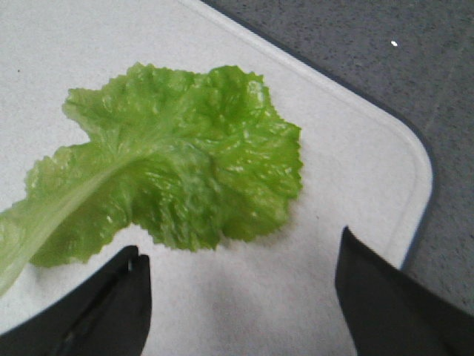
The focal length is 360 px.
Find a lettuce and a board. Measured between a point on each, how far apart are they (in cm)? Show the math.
Lettuce: at (169, 182), depth ≈ 18.3 cm
Board: at (356, 178), depth ≈ 21.6 cm
Gap in the image plane ≈ 10.4 cm
Depth gap = 21.6 - 18.3 = 3.3 cm
Distance = √(gap in the image plane² + depth gap²) = √(10.4² + 3.3²) = 10.9 cm
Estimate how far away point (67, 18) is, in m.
0.231
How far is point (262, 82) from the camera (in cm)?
21.7
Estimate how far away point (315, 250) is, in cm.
19.7
